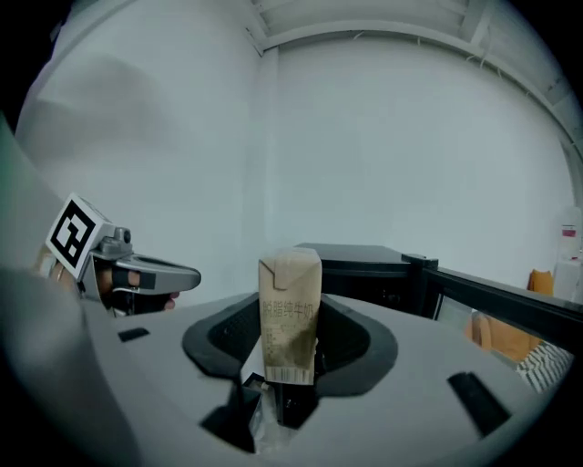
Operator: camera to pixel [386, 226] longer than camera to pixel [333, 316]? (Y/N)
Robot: Y.
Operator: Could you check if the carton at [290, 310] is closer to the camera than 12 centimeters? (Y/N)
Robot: Y.
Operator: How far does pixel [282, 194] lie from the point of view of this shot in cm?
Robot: It's 70.0 centimeters away.
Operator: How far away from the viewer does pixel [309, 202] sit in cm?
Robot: Depth: 65.9 centimeters.
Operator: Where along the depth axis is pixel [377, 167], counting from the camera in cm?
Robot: I'd say 55.1 centimeters.
